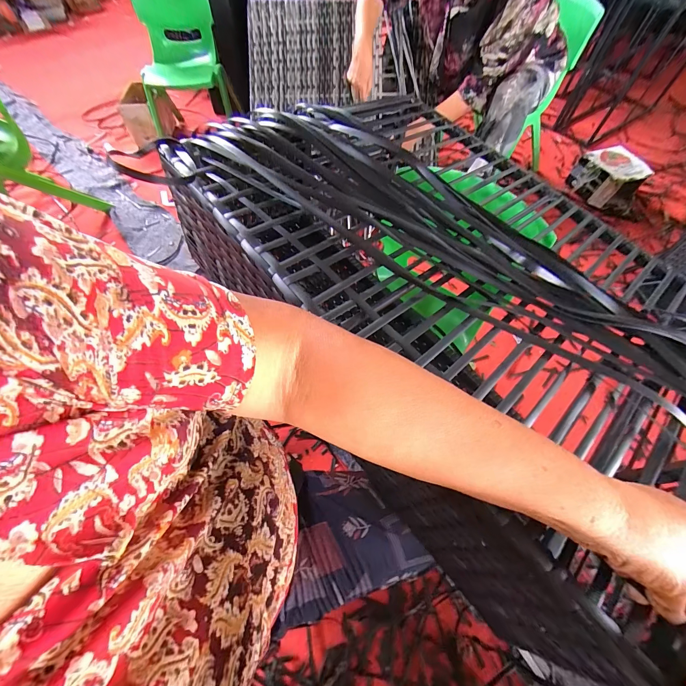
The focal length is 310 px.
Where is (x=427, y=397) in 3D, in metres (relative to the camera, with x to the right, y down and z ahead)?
(0.053, 0.034, 0.199)

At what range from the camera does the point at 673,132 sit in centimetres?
160.4

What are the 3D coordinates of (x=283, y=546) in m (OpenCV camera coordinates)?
(-0.056, 0.192, 0.296)

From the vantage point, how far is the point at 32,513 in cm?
12.7

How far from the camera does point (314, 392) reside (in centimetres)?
20.2

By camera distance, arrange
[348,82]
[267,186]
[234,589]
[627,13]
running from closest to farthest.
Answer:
[234,589] < [267,186] < [348,82] < [627,13]

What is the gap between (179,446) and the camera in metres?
0.217

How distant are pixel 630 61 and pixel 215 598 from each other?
262.2cm

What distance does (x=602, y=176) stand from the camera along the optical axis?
1.238 m

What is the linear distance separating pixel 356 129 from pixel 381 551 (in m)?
0.544

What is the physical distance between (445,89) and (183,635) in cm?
140.1

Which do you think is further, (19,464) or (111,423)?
(111,423)

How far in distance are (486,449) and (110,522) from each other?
214 mm

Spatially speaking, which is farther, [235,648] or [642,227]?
[642,227]

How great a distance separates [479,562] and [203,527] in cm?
24.0

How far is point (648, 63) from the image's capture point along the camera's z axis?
1683 millimetres

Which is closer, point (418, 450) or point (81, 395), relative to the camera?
point (81, 395)

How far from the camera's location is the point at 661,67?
1.651 m

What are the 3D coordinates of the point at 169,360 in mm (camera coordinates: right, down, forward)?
(-86, 9, 155)

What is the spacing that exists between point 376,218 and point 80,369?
0.321 metres

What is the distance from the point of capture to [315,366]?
20.0cm

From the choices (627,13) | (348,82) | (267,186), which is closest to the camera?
(267,186)

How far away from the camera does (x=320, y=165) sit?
1.272 feet
